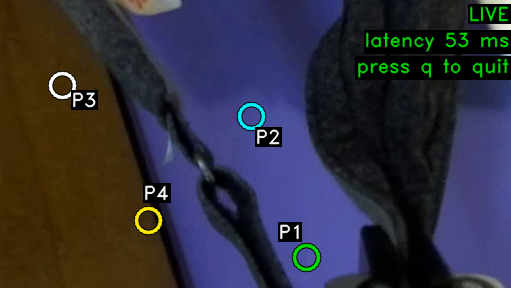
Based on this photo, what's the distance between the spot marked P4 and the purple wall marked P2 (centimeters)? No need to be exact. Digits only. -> 15
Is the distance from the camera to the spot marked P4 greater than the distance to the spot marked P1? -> yes
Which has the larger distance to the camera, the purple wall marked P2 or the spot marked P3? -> spot marked P3
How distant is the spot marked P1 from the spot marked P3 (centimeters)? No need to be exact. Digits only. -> 26
